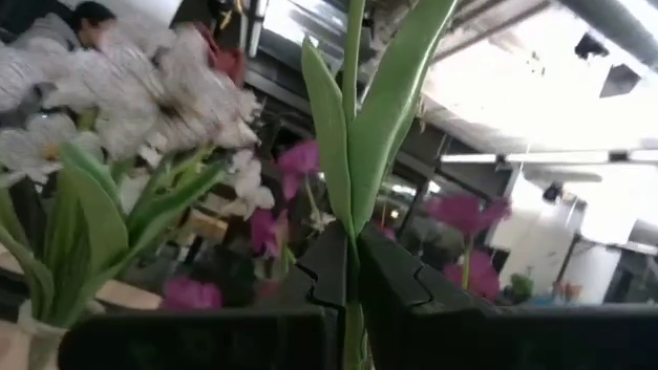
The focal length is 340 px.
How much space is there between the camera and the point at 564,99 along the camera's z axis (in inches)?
114.90

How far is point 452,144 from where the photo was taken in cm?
438.3

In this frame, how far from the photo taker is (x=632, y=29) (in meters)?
1.89

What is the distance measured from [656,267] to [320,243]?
4.23 metres

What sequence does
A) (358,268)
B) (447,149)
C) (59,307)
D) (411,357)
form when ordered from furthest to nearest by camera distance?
(447,149) > (59,307) > (358,268) > (411,357)

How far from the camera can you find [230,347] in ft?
0.12

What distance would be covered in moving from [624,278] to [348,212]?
4.17 m

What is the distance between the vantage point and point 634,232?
314.9cm

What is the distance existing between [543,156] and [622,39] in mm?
1860

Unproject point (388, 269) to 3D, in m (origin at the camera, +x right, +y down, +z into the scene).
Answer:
(0.013, 0.018, 0.072)

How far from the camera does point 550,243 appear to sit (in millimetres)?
3468

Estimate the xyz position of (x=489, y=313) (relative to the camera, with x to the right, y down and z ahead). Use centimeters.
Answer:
(1.7, 1.3, 3.5)

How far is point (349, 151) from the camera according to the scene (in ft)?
0.35

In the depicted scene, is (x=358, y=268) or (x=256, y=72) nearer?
(x=358, y=268)

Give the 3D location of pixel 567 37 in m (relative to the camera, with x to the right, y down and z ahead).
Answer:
(1.741, -1.081, 2.466)

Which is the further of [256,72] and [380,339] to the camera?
[256,72]

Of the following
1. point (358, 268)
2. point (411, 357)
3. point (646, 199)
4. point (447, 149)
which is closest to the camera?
point (411, 357)

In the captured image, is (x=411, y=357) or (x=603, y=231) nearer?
(x=411, y=357)

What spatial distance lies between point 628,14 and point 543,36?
769mm

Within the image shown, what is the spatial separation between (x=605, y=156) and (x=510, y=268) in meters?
1.35

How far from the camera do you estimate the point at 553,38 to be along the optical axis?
2538mm

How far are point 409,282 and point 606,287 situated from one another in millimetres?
4113

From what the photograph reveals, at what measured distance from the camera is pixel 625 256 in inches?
125.48
